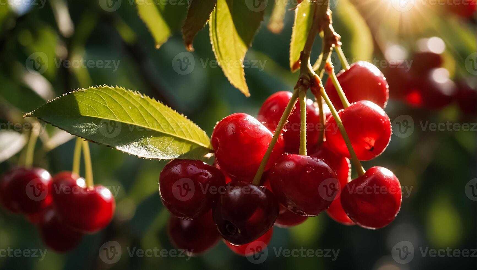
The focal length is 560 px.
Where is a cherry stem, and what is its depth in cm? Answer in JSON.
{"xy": [275, 137], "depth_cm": 17.0}
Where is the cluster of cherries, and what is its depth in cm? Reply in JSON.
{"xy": [285, 171], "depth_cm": 16.6}
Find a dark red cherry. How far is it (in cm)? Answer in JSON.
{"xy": [342, 180], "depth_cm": 18.8}
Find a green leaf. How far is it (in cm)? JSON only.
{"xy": [126, 123], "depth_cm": 17.7}
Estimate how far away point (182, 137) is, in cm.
18.3
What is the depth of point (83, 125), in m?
0.169
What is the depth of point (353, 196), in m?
0.175
